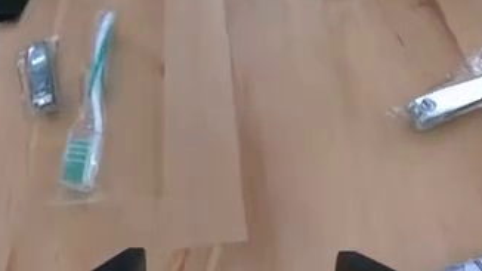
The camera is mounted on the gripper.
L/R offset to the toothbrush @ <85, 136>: Left 3.4 inches.
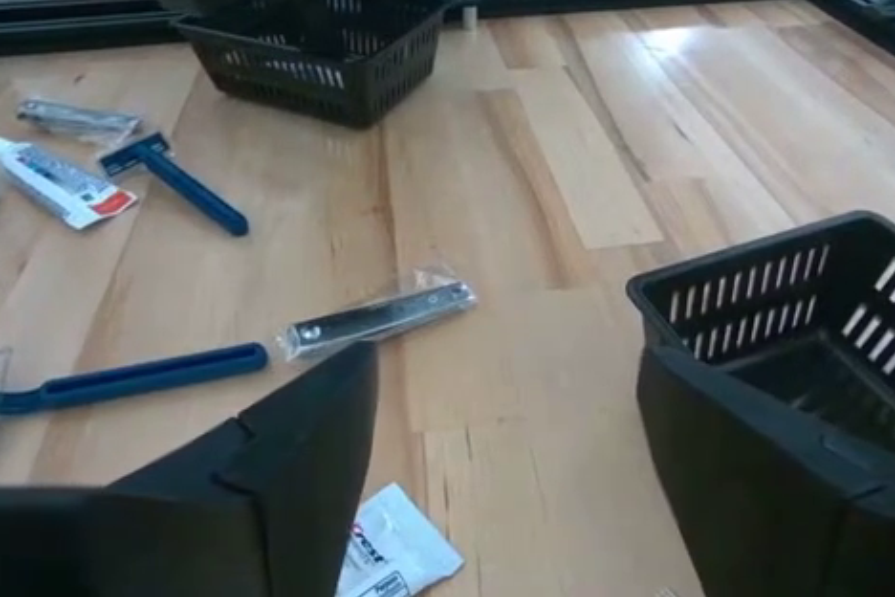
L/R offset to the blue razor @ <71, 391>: Left 6.4 inches.
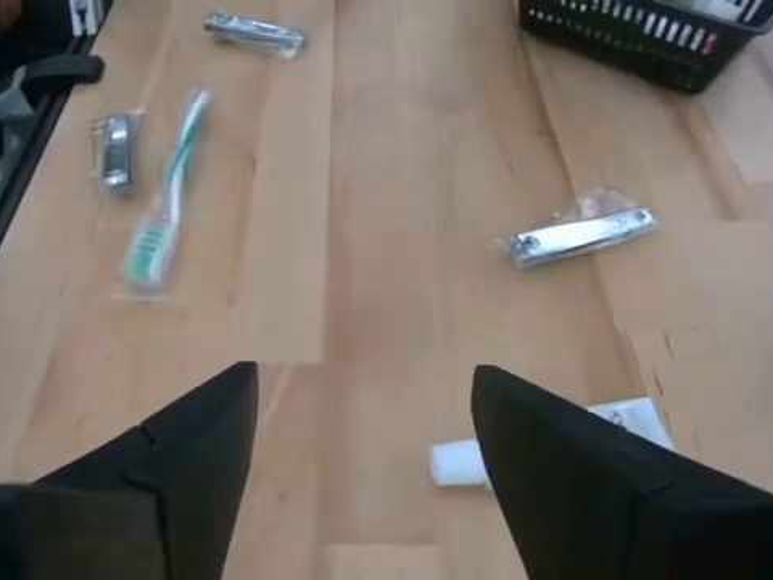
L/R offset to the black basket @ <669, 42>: Right 7.6 inches.
